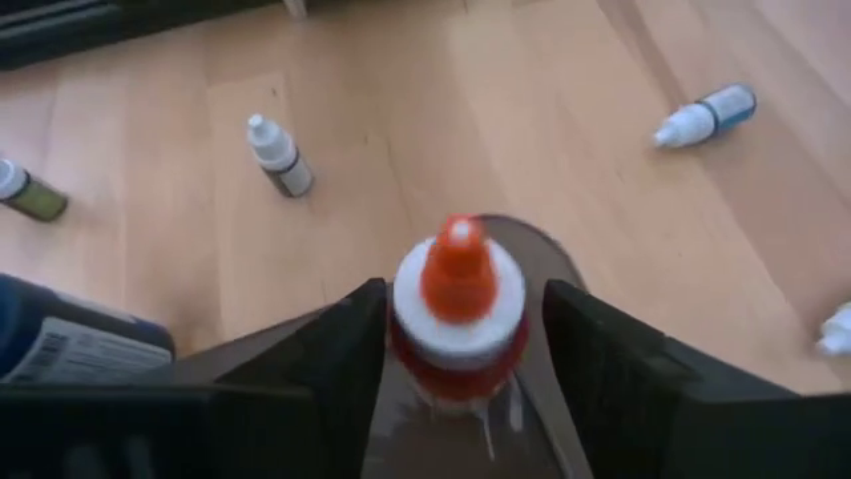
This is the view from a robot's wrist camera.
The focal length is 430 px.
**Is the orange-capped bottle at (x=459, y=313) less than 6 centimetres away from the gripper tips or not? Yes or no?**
Yes.

